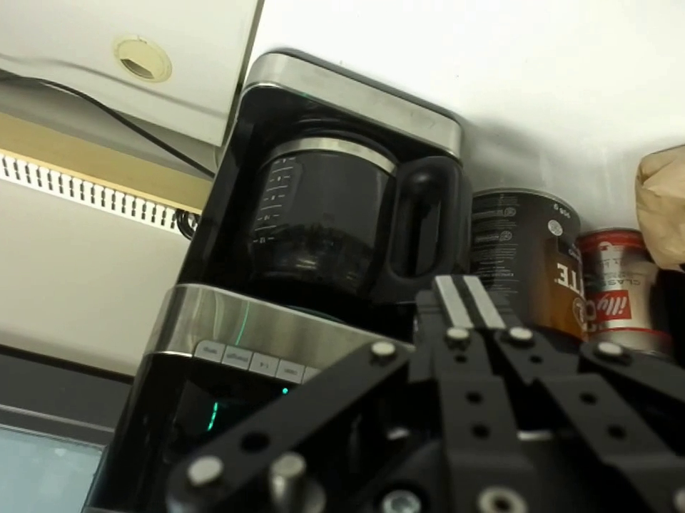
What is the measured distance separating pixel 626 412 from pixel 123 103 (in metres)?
0.744

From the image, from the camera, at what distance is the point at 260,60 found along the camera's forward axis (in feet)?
1.377

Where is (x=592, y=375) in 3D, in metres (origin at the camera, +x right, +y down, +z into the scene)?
(0.051, 0.024, 0.104)

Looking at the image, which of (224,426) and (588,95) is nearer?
(224,426)

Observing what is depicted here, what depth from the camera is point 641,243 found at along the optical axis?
55.6 cm

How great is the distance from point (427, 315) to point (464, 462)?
0.250ft

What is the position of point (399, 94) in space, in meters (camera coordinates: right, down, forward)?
(0.049, -0.139, 0.447)

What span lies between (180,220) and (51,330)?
199mm

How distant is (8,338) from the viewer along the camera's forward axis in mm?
604

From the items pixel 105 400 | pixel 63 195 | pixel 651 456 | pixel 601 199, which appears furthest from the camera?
pixel 63 195

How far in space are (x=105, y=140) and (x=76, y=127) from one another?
0.129 ft

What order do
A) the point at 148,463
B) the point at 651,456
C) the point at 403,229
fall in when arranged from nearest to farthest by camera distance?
the point at 651,456 < the point at 148,463 < the point at 403,229

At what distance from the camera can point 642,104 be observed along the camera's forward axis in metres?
0.427

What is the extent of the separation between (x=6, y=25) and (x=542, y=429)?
76.9 centimetres

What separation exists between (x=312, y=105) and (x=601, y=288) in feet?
1.195

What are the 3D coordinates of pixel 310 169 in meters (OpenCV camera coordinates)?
(-0.024, -0.068, 0.408)

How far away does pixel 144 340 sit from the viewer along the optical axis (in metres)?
0.649

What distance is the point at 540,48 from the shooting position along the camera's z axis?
395 millimetres

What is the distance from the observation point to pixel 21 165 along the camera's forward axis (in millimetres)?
659

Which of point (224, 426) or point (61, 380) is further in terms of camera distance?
point (61, 380)

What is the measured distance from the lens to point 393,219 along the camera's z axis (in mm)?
412

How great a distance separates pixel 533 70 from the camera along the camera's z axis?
412mm
